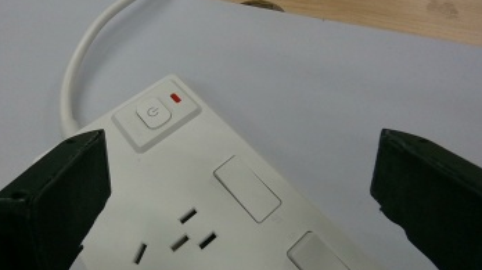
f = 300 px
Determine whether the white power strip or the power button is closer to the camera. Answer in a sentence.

Comparing the white power strip and the power button, the smaller distance from the camera belongs to the white power strip.

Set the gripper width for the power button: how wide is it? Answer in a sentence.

The width across the power button works out to 0.5 inches.

